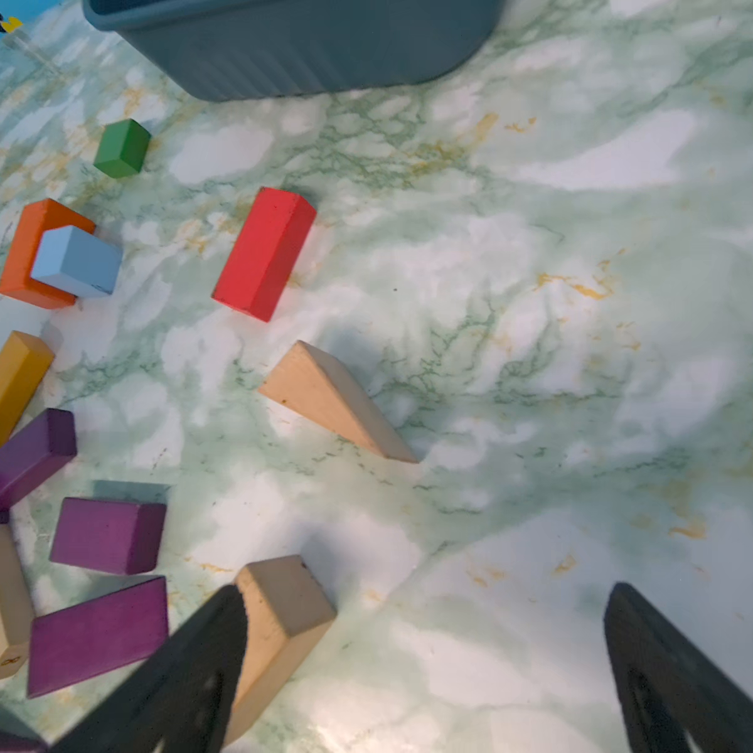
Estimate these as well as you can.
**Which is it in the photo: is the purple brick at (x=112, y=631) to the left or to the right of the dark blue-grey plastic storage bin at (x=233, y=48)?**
left

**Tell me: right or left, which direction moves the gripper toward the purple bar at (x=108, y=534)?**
left

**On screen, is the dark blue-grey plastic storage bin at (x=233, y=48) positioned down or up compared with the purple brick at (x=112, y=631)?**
up

